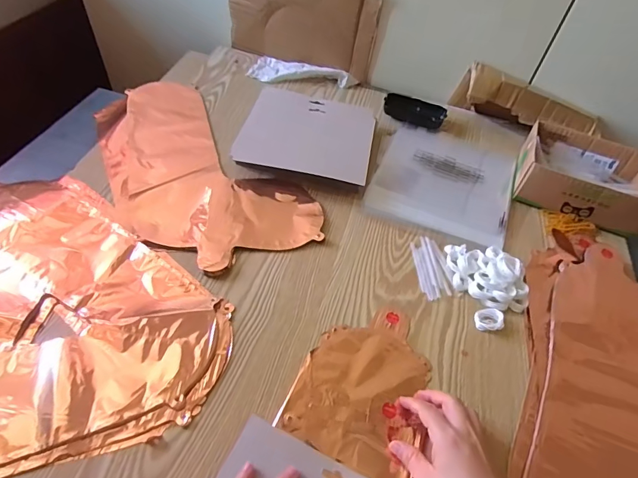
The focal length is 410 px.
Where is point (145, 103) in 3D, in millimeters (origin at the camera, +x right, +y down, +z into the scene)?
(-294, -229, 694)

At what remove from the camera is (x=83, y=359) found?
1.370 ft

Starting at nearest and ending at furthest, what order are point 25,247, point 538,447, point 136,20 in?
point 538,447, point 25,247, point 136,20

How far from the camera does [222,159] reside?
0.63 m

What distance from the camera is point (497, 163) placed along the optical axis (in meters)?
0.68

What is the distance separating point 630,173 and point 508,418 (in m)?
0.48

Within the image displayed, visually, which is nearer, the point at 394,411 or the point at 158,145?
the point at 394,411

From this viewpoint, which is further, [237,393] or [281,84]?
[281,84]

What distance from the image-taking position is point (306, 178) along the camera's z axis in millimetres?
629

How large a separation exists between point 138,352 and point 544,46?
769 millimetres

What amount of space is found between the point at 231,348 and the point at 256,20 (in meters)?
0.65

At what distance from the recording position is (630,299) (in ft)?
1.70

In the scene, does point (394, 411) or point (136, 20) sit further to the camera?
point (136, 20)

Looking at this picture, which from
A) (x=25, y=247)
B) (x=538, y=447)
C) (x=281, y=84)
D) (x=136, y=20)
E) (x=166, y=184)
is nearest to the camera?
(x=538, y=447)

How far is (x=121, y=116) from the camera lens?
0.69 m

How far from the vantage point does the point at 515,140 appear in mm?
727

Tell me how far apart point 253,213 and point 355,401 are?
0.28 m

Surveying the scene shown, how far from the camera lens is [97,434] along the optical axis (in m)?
0.38

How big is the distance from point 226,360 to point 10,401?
7.87 inches

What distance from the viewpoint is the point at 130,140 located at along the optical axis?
2.080 ft

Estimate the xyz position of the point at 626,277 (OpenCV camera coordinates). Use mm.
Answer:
(402, 51, 536)

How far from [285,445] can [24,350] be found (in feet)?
0.94

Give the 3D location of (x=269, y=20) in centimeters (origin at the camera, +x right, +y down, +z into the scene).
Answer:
(-9.6, -42.2, 79.1)
